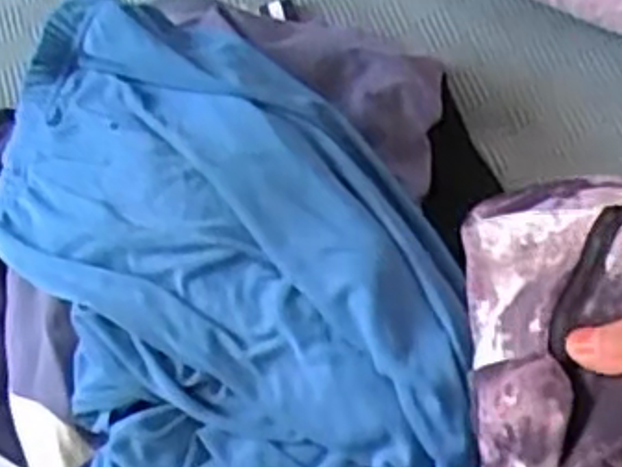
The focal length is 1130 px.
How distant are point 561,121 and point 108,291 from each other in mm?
361

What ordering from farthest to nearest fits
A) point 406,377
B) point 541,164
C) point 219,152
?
point 541,164 → point 219,152 → point 406,377

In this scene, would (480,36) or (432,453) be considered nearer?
(432,453)

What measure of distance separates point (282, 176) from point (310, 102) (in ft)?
0.221

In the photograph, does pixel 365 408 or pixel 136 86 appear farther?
pixel 136 86

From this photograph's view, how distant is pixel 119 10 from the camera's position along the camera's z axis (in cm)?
71.5

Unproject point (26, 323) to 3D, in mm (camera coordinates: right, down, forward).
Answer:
(-178, 56, 727)

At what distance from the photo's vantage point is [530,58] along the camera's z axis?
0.858 meters

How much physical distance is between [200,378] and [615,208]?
27.1cm

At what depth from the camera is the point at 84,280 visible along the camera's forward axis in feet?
2.269

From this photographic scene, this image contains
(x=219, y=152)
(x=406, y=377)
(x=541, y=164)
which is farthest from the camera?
(x=541, y=164)

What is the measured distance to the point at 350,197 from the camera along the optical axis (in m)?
0.675

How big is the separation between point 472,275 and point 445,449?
0.357 ft

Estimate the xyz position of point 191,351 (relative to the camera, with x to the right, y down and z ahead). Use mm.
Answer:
(-68, 67, 659)

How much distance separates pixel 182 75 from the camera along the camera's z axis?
2.344 feet

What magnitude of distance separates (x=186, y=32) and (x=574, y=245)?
1.202ft

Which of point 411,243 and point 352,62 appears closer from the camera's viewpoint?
point 411,243

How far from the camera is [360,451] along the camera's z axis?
640 millimetres

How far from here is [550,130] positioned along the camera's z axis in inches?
32.65

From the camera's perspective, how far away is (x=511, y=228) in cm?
54.2

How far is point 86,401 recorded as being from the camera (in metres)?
0.686

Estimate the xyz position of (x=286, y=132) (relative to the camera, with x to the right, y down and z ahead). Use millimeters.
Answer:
(-15, -62, 691)
